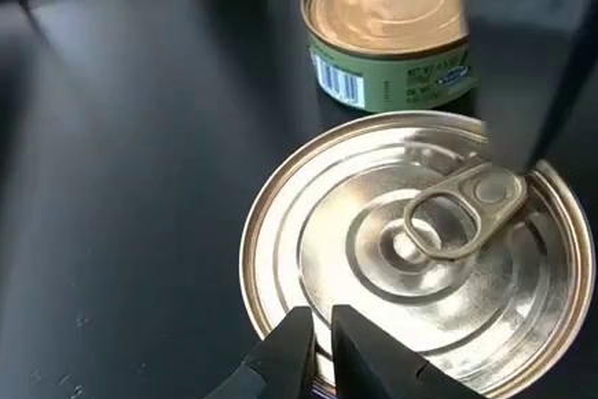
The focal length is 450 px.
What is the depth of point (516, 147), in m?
0.10
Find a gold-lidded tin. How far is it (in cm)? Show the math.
Location: (485, 310)
Edge pixels: (241, 255), (593, 255)
Apparent size = 593 - 241 = 352 px
Actual size ≈ 8.6 cm
Distance from the camera = focal length · actual size / apparent size = 450 · 8.6 / 352 = 11.0 cm
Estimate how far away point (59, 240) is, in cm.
15.3
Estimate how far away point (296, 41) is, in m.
0.17
